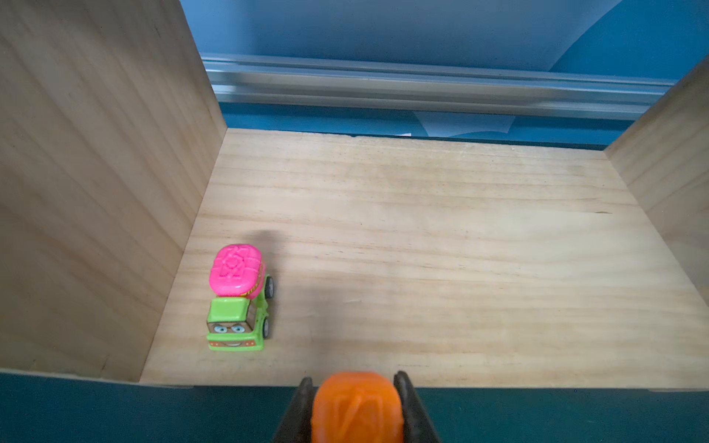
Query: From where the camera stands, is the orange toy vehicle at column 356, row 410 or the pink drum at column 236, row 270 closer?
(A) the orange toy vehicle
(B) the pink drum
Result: A
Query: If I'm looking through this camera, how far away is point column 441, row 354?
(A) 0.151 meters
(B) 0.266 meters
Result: A
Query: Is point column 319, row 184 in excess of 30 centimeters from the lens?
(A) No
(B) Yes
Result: A
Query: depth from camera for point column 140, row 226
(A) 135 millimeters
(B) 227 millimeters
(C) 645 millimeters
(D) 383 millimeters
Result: A
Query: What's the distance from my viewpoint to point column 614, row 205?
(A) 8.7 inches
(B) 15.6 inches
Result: A
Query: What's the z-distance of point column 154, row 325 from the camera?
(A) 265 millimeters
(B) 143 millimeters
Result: B
